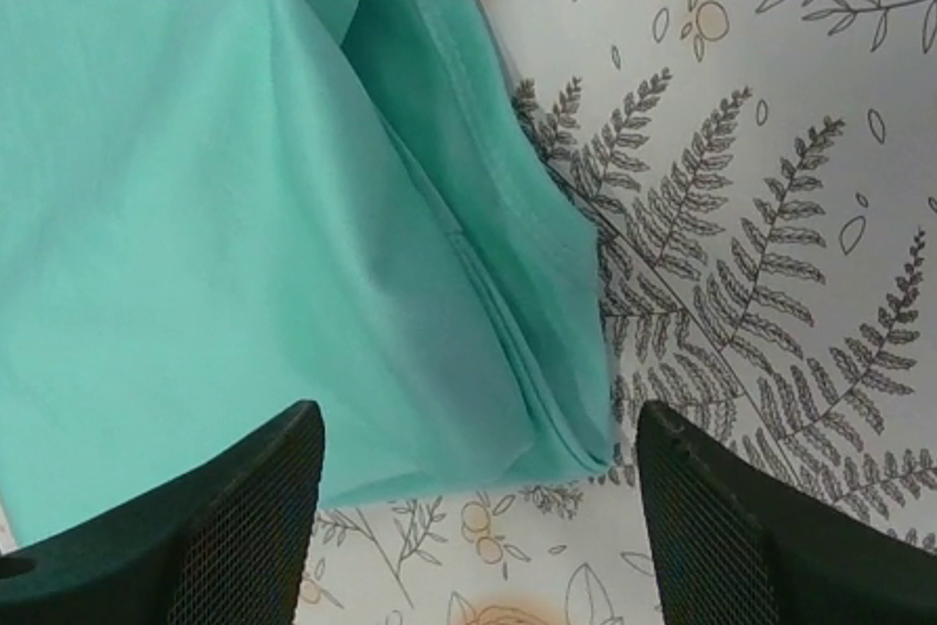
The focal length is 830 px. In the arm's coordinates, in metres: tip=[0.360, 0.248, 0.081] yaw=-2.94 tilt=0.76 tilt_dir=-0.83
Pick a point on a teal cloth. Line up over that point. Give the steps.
Teal cloth: at (225, 179)
Where the gripper would land: (580, 346)
Gap right in the image ≈ -0.082 m
Gap up in the image ≈ 0.039 m
Image right, in the arm's axes = (cos(yaw), sin(yaw)) = (cos(-2.94), sin(-2.94)) = (-0.980, -0.200)
Image up, in the arm's axes = (-sin(yaw), cos(yaw)) = (0.200, -0.980)
Move = gap right × image right + gap up × image up = -0.082 × (-0.980, -0.200) + 0.039 × (0.200, -0.980) = (0.088, -0.022) m
Target = tip + move = (0.360, 0.248) + (0.088, -0.022) = (0.448, 0.226) m
Length of the move = √(0.088² + (-0.022)²) = 0.091 m
Lined up already (within 0.02 m)? 0.091 ≥ 0.02, so no
